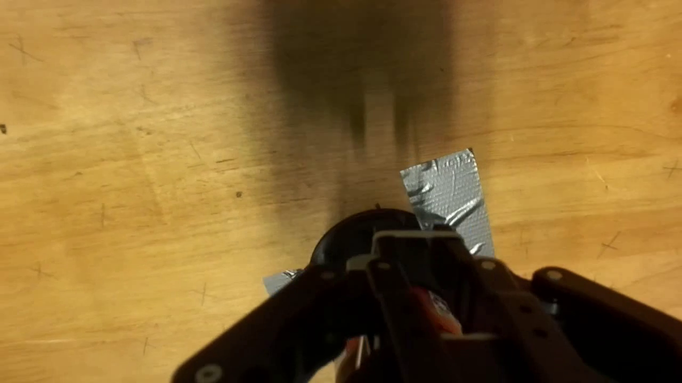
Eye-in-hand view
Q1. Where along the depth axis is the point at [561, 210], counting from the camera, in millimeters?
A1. 275 mm or so.

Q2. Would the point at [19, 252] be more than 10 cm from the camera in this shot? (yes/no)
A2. Yes

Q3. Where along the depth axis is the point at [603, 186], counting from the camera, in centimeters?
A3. Roughly 26.9 cm.

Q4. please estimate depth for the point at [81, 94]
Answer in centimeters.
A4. The camera is 23.0 cm from the point at [81, 94].

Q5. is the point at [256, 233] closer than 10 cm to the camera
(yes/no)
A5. No

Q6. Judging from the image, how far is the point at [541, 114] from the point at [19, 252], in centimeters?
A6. Approximately 35.7 cm.

